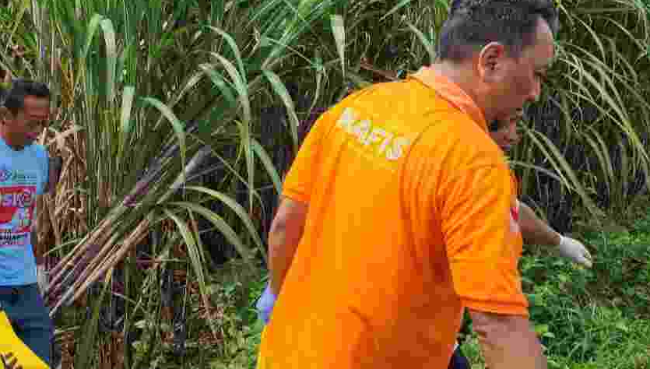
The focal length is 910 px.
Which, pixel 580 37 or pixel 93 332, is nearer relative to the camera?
pixel 93 332

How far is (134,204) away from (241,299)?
39.0 inches

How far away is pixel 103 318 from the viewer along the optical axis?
11.2ft

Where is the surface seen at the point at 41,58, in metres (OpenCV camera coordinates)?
(-1.00, -0.44, 3.20)

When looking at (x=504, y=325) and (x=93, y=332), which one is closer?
(x=504, y=325)

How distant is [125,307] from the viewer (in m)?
3.38

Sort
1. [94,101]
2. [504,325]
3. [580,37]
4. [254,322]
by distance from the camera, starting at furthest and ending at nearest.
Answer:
[580,37], [254,322], [94,101], [504,325]

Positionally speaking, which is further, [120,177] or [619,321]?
[619,321]

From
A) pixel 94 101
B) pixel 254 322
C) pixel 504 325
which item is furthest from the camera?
pixel 254 322

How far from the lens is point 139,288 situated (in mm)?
3443

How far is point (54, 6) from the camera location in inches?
117

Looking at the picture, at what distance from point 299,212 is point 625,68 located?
11.4 feet

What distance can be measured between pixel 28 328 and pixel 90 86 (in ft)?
2.85

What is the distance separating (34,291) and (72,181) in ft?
1.41

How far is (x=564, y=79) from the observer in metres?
4.67

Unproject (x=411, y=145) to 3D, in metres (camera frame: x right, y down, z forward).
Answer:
(0.16, -0.07, 1.72)

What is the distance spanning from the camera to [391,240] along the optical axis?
175 centimetres

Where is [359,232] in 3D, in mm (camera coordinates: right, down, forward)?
(66, 95, 1803)

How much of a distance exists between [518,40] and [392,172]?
360 mm

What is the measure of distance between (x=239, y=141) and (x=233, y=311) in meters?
0.80

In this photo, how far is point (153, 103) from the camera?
115 inches

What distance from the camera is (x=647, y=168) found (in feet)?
16.8

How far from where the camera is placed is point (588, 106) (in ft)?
16.7
